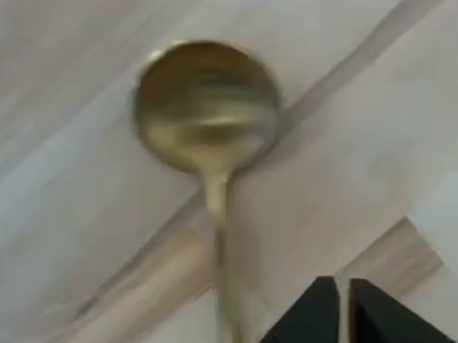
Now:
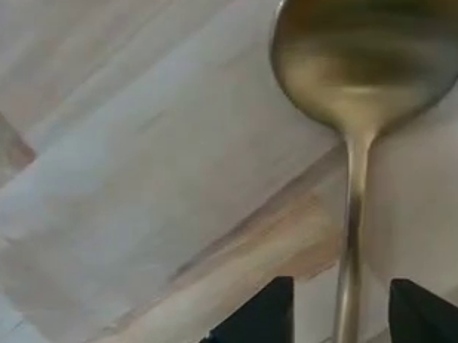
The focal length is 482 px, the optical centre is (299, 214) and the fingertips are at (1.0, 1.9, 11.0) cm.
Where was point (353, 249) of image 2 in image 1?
[225, 271]
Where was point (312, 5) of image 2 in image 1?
[159, 85]
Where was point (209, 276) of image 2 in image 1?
[110, 310]
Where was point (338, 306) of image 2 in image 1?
[221, 323]
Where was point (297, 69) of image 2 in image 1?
[157, 132]
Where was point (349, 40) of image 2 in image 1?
[192, 108]
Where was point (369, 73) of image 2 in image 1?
[214, 130]
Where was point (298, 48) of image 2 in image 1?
[156, 117]
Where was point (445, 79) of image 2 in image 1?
[270, 128]
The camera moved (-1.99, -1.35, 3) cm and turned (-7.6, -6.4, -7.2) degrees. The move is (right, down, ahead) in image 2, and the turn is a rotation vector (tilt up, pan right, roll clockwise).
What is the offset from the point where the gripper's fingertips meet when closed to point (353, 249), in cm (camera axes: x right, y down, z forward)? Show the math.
Same point in image 1: (225, 271)
Lens distortion: small
Corrected for the turn = (225, 271) rotated by (7.6, 6.4, 7.2) degrees = (277, 200)
Disparity in x = 277 − 353 = -76 px
Pixels from centre = 277 − 299 = -22 px
Depth = (focal length × move right − pixels from centre × move ahead) ÷ disparity = (482 × (-1.99) − (-22) × 3) ÷ (-76) = (-959.18 − (-66)) ÷ (-76) = -893.18 ÷ (-76) = 11.8 cm
Right of the camera = (x − centre x) × depth ÷ focal length = (353 − 299) × 11.8 ÷ 482 = 1.3 cm
Down from the camera = (y − centre y) × depth ÷ focal length = (249 − 214) × 11.8 ÷ 482 = 0.9 cm
Offset = (right, down, depth) − fingertips = (1.3, 0.9, 11.8) − (1.0, 1.9, 11.0) = (0.3, -1.0, 0.8) cm
Between the fingers? maybe
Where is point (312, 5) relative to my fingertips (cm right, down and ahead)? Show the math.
Same point in image 1: (159, 85)
Lens distortion: small
Corrected for the turn = (159, 85) rotated by (7.6, 6.4, 7.2) degrees = (232, 4)
Disparity in x = 232 − 312 = -80 px
Pixels from centre = 232 − 299 = -67 px
Depth = (focal length × move right − pixels from centre × move ahead) ÷ disparity = (482 × (-1.99) − (-67) × 3) ÷ (-80) = (-959.18 − (-201)) ÷ (-80) = -758.18 ÷ (-80) = 9.5 cm
Right of the camera = (x − centre x) × depth ÷ focal length = (312 − 299) × 9.5 ÷ 482 = 0.3 cm
Down from the camera = (y − centre y) × depth ÷ focal length = (5 − 214) × 9.5 ÷ 482 = -4.1 cm
Offset = (right, down, depth) − fingertips = (0.3, -4.1, 9.5) − (1.0, 1.9, 11.0) = (-0.7, -6.0, -1.5) cm
Between the fingers? no
